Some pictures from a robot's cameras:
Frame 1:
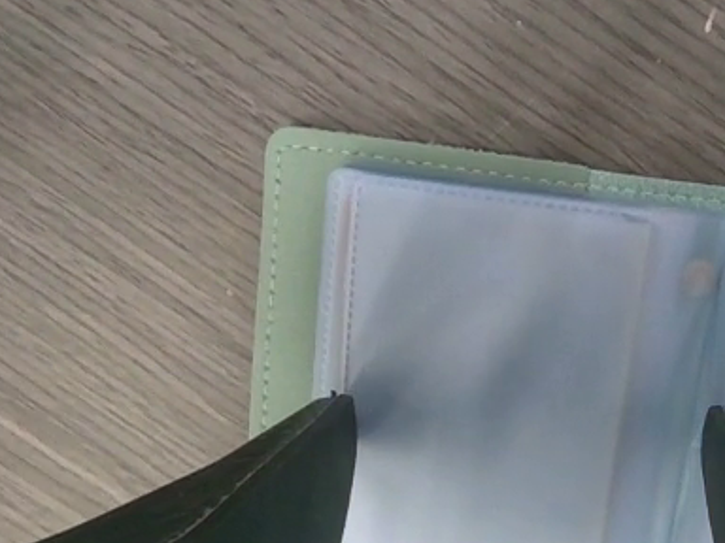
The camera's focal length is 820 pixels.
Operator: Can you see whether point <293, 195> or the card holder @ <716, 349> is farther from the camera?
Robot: Point <293, 195>
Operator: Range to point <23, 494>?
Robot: 19.1 cm
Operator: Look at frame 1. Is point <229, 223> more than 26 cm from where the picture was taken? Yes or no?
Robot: No
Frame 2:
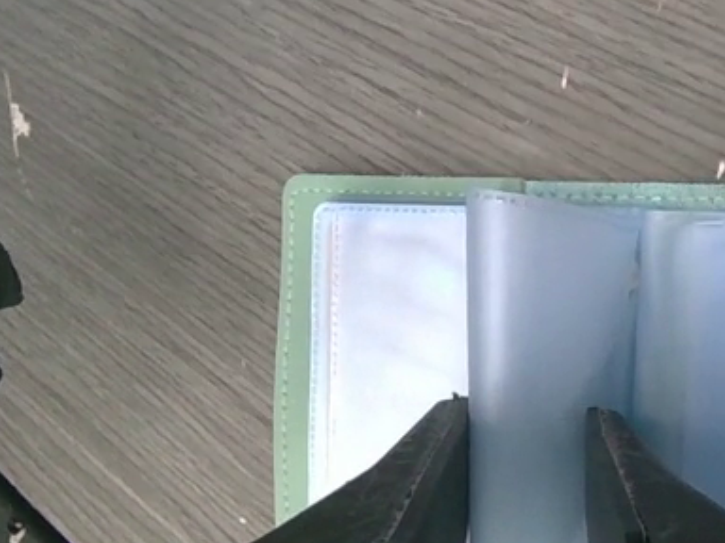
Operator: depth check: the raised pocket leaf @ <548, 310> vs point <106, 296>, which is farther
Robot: Point <106, 296>
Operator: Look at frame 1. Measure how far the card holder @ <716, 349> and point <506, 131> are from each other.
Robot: 5.5 cm
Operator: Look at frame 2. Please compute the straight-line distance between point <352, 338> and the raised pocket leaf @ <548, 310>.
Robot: 6.1 cm
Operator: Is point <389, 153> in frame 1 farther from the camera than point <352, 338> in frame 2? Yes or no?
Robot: No
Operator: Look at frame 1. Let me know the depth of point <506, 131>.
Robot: 14.7 cm
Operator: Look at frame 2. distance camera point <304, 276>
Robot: 19.1 cm
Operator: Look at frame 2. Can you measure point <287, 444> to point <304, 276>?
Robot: 4.0 cm
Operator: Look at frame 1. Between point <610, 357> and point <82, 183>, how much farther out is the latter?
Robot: 3.1 cm
